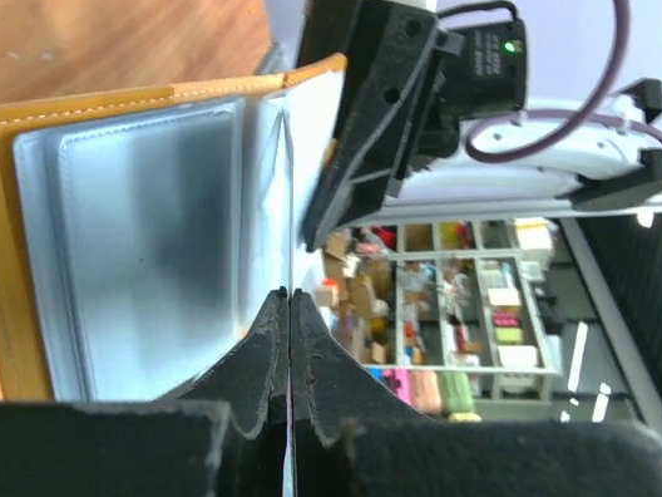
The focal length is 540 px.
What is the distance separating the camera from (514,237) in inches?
212.86

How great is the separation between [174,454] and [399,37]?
0.243 meters

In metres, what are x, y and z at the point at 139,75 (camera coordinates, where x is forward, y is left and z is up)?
(0.363, 0.133, 0.119)

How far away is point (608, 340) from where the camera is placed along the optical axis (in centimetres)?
465.3

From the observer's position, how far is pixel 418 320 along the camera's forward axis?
5.068 meters

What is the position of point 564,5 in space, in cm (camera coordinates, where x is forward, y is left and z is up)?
(71.6, -30.4, 31.7)

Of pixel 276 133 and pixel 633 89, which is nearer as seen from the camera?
pixel 276 133

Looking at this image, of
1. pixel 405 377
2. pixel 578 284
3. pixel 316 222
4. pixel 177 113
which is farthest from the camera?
pixel 578 284

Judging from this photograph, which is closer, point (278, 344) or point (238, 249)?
point (278, 344)

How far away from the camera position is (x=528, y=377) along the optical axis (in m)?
4.541

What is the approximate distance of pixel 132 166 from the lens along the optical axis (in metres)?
0.125

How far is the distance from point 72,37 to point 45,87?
0.041 m

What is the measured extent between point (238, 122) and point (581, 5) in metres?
0.715

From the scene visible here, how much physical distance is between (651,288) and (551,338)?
861 mm

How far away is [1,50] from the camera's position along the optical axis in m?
0.236

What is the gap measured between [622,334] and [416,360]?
1690mm

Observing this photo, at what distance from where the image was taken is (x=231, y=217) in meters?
0.169

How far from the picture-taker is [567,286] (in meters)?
5.075

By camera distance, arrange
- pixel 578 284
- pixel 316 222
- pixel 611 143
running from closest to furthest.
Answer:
pixel 316 222
pixel 611 143
pixel 578 284

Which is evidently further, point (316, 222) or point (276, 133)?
point (316, 222)

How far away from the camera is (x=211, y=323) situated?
0.566 feet

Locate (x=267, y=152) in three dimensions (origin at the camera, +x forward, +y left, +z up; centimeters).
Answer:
(17.2, 2.1, 3.1)

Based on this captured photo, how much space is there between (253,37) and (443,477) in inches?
26.60
